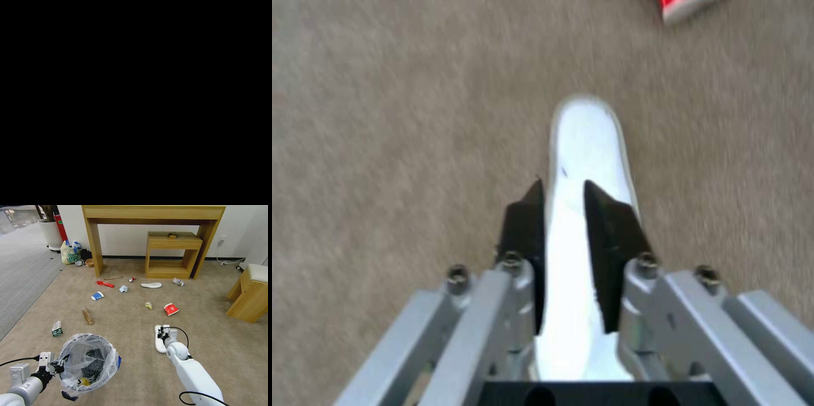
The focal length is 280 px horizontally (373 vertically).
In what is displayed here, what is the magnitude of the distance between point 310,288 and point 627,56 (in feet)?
1.386

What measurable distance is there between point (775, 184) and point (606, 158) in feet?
0.594

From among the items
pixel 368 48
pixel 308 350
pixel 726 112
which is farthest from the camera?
pixel 368 48

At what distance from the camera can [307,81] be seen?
15.22 inches

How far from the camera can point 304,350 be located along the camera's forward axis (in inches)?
9.92

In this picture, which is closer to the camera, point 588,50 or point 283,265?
point 283,265

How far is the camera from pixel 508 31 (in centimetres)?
40.0

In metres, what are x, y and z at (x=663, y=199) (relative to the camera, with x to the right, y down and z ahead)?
(0.127, -0.003, 0.288)

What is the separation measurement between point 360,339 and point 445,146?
17.5 cm

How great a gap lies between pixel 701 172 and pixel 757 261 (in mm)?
84

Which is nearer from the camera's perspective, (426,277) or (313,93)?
(426,277)

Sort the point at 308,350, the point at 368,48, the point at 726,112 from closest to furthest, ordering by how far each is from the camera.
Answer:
1. the point at 308,350
2. the point at 726,112
3. the point at 368,48

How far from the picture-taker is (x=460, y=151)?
32.5cm

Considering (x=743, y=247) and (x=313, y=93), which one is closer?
(x=743, y=247)

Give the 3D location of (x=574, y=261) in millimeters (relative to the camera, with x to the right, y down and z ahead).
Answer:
(27, 39, 239)

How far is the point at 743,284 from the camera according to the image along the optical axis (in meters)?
0.252

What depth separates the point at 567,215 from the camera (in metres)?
0.272

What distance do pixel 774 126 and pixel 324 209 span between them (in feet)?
1.720

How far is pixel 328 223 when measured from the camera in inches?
11.80

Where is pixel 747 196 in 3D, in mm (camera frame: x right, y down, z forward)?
(215, -4, 284)

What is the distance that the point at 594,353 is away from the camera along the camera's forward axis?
0.213 metres

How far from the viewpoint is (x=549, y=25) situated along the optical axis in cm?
39.9

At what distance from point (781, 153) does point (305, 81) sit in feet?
2.036
